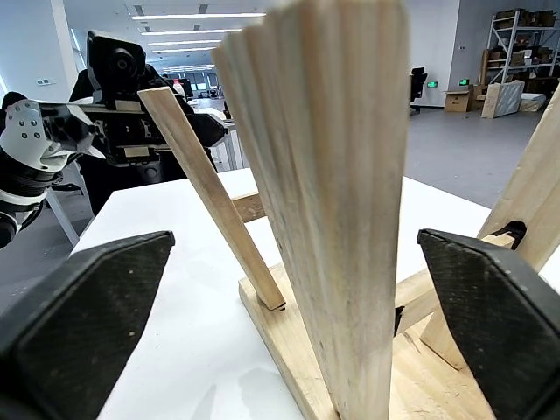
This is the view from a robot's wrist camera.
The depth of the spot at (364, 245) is 76 millimeters.
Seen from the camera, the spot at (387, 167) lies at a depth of 61 millimeters.
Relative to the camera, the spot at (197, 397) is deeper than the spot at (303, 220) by 145 millimeters.
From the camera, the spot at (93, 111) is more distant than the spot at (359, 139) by 160 millimeters.
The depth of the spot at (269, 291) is 252 millimeters.
